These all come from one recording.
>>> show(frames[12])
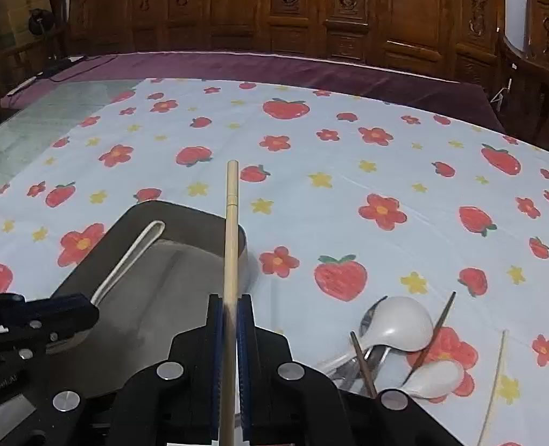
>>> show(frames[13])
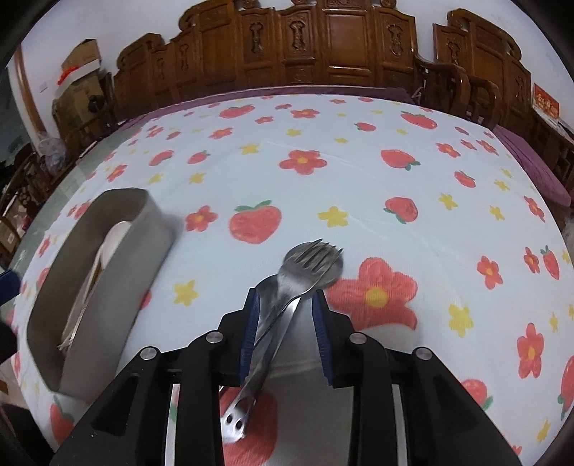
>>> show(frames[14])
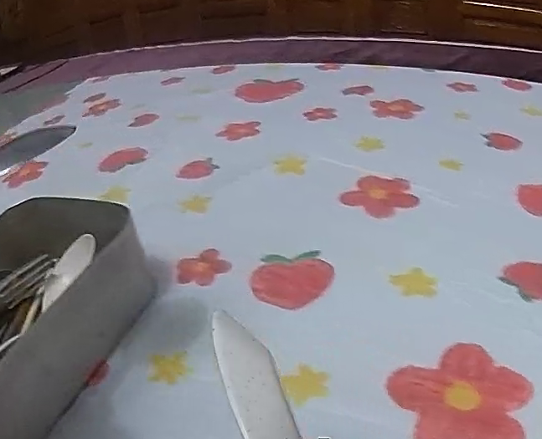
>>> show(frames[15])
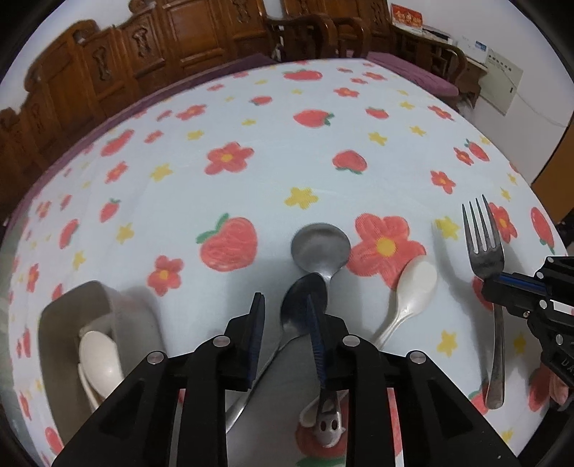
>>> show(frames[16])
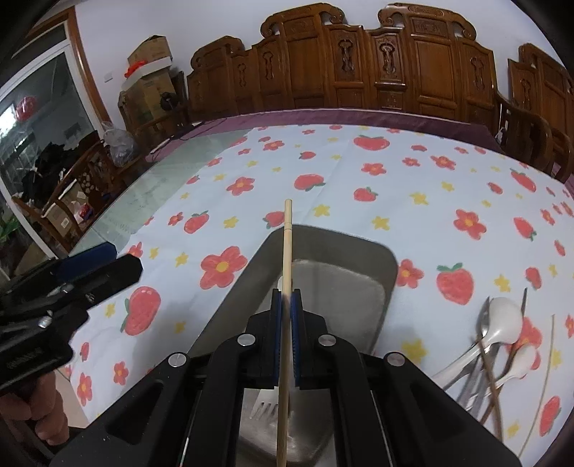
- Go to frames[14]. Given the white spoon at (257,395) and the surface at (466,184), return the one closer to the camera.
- the white spoon at (257,395)
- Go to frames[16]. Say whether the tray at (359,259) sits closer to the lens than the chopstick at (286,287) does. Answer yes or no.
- no
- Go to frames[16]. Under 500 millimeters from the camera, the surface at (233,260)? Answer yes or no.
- yes
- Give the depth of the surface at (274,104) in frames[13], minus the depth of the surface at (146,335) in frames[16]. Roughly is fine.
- 191 millimeters
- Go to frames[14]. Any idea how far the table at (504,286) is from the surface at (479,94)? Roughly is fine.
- 321 millimeters
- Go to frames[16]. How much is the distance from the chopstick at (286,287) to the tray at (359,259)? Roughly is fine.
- 105 millimeters
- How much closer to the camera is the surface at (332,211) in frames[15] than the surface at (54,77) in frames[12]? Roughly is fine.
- 1029 millimeters
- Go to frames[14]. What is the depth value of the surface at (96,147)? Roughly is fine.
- 546 millimeters
